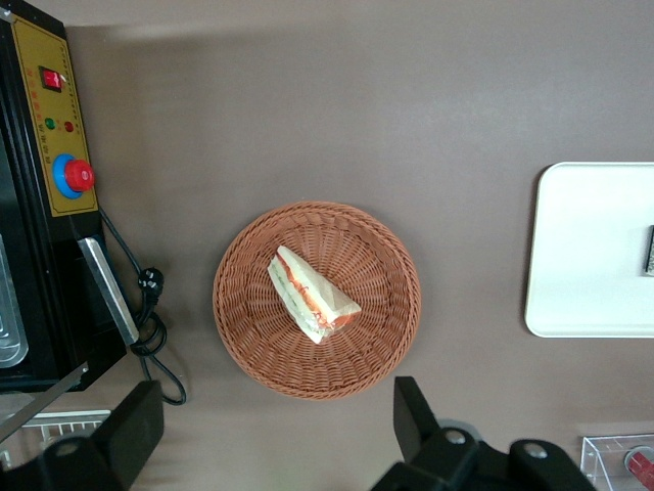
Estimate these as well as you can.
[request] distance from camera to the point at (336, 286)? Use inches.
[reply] The point at (336, 286) is at a depth of 23.2 in.
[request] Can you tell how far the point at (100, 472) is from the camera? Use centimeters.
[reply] The range from the camera to the point at (100, 472) is 8.9 cm.
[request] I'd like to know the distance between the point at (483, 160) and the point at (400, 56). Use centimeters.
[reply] The distance of the point at (483, 160) from the point at (400, 56) is about 18.7 cm.
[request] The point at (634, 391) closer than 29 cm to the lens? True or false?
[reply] False
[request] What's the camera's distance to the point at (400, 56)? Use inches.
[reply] The estimated depth of the point at (400, 56) from the camera is 21.4 in.
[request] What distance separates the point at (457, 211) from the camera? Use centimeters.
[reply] The estimated depth of the point at (457, 211) from the camera is 58.4 cm.
